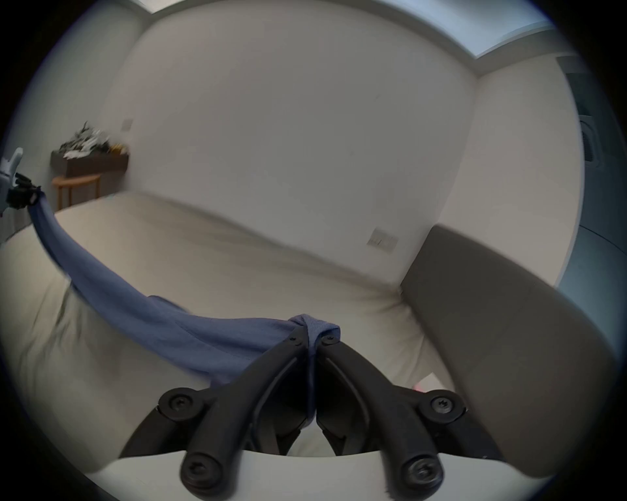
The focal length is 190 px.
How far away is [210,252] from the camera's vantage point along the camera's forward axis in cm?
70.4

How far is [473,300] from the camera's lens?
0.55m

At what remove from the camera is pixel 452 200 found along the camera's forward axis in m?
0.92

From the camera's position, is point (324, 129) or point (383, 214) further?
point (383, 214)

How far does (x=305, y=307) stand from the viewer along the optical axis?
2.094 feet

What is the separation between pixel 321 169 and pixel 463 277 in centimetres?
89.6

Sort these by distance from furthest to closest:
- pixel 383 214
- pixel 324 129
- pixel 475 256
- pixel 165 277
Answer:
pixel 383 214 > pixel 324 129 > pixel 475 256 > pixel 165 277

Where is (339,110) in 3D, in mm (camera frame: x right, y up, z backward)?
(144, 774, -822)

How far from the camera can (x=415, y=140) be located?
0.86m

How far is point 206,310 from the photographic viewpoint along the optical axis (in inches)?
17.67

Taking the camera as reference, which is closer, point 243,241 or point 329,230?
point 243,241

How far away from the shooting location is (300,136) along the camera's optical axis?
0.88 m

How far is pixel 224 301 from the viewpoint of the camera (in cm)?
50.9

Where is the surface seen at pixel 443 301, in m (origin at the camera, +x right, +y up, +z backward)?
(0.617, -0.242, -0.723)

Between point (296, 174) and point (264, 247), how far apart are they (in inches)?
17.08

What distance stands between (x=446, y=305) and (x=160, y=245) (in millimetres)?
1272

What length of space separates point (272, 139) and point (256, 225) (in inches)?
20.15

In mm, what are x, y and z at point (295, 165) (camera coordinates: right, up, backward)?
(-100, 469, -942)

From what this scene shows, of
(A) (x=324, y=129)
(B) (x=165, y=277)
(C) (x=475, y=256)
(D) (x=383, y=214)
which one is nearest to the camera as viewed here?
(B) (x=165, y=277)

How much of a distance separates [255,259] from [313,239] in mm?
398

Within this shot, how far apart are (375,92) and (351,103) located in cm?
17.0

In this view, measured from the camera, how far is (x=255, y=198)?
1.01m

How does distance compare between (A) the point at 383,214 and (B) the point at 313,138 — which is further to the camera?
(A) the point at 383,214
